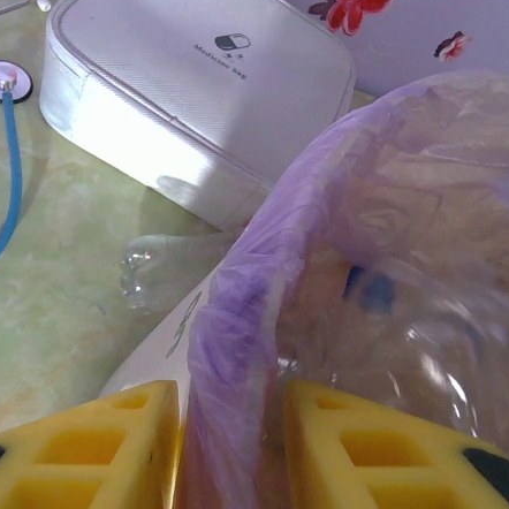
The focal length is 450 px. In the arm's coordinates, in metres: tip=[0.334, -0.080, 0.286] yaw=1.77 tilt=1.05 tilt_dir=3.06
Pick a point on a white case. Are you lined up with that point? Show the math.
White case: at (203, 83)
Where the gripper would land, going straight down: (230, 373)
Error right in the picture ≈ 0.053 m, after correcting for the viewing angle (in raw pixels, the point is left of the landing spot)
Error up in the picture ≈ 0.266 m
Picture right, in the arm's axes = (cos(yaw), sin(yaw)) = (cos(1.77), sin(1.77)) = (-0.198, 0.980)
Picture up, in the arm's axes = (-sin(yaw), cos(yaw)) = (-0.980, -0.198)
Move = error right × picture right + error up × picture up = 0.053 × (-0.198, 0.980) + 0.266 × (-0.980, -0.198) = (-0.271, -0.001) m
Target = tip + move = (0.334, -0.080) + (-0.271, -0.001) = (0.063, -0.081) m
Length of the move = √((-0.271)² + (-0.001)²) = 0.271 m
Lined up (within 0.02 m)? 0.271 ≥ 0.02, so no
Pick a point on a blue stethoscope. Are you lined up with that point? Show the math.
Blue stethoscope: at (15, 175)
Where the gripper would land, going straight down: (230, 373)
Error right in the picture ≈ -0.073 m
Error up in the picture ≈ 0.189 m
Picture right, in the arm's axes = (cos(yaw), sin(yaw)) = (cos(1.77), sin(1.77)) = (-0.198, 0.980)
Picture up, in the arm's axes = (-sin(yaw), cos(yaw)) = (-0.980, -0.198)
Move = error right × picture right + error up × picture up = -0.073 × (-0.198, 0.980) + 0.189 × (-0.980, -0.198) = (-0.171, -0.109) m
Target = tip + move = (0.334, -0.080) + (-0.171, -0.109) = (0.163, -0.189) m
Length of the move = √((-0.171)² + (-0.109)²) = 0.203 m
Lined up (within 0.02 m)? 0.203 ≥ 0.02, so no
